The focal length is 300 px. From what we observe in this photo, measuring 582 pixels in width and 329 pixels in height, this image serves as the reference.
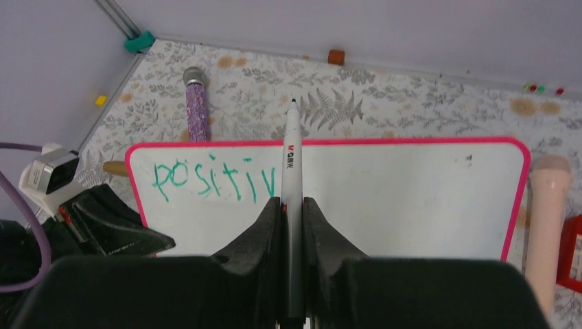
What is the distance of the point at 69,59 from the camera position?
2.256 ft

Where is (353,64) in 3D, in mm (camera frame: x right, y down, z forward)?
(126, -218, 623)

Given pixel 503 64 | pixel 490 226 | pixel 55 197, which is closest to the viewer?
pixel 490 226

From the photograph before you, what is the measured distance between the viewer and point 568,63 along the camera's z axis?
474mm

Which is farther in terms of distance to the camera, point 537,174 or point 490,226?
point 537,174

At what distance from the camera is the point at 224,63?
27.53 inches

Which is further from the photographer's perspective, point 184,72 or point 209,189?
point 184,72

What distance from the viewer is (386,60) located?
59.9cm

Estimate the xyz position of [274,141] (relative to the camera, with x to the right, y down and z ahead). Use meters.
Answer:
(-0.021, -0.028, 0.310)

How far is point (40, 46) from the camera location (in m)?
0.627

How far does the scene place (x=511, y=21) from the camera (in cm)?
43.9

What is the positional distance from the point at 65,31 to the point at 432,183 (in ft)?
2.686

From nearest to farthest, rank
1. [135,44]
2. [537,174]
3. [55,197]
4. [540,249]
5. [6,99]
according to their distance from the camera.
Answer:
[55,197], [540,249], [537,174], [6,99], [135,44]

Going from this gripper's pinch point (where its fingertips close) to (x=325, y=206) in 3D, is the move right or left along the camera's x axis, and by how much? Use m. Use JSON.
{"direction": "right", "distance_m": 0.036}

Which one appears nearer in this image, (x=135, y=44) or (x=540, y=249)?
(x=540, y=249)

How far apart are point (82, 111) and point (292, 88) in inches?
21.63

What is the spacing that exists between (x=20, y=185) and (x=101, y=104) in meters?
0.514

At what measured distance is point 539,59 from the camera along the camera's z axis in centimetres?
48.1

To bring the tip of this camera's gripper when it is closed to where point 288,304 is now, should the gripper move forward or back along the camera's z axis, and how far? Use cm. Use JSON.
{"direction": "back", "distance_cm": 5.5}

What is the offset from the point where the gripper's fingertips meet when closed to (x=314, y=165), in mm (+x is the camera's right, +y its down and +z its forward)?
(22, -21, 162)

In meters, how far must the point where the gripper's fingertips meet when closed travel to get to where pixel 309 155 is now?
0.162

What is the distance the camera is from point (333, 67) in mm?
631

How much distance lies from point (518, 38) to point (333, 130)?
1.069 ft

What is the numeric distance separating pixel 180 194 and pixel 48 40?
583 millimetres

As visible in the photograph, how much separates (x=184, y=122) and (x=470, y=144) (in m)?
0.556

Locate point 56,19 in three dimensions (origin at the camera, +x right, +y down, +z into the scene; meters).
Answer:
(-0.520, -0.326, 0.643)

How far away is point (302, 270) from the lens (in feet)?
0.340
